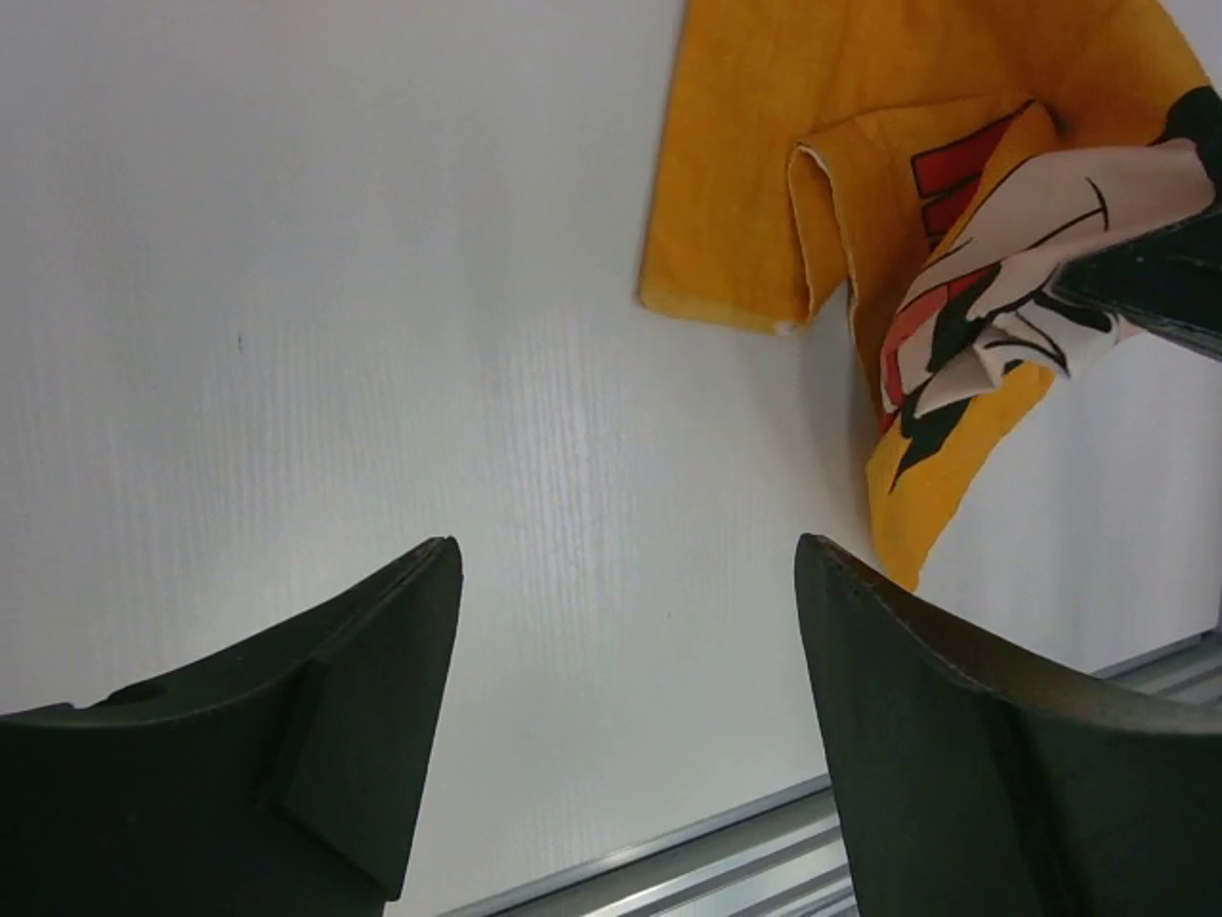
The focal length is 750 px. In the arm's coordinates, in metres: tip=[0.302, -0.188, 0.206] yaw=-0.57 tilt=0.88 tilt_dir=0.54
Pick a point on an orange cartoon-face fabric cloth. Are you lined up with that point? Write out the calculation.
Orange cartoon-face fabric cloth: pixel (930, 153)
Where the gripper would land if lowered vertically: (422, 463)
Offset right in the image ≈ 0.279 m
Offset up in the image ≈ 0.158 m
Image right, in the arm's axes = (cos(yaw), sin(yaw)) = (cos(-0.57), sin(-0.57)) = (0.842, -0.540)
Image up, in the arm's axes = (-sin(yaw), cos(yaw)) = (0.540, 0.842)
Move = offset right · image right + offset up · image up = 0.279 · (0.842, -0.540) + 0.158 · (0.540, 0.842) = (0.320, -0.018) m
Target = tip + move = (0.302, -0.188) + (0.320, -0.018) = (0.622, -0.206) m
Distance to move = √(0.320² + (-0.018)²) = 0.321 m
Lined up (within 0.02 m)? 0.321 ≥ 0.02, so no
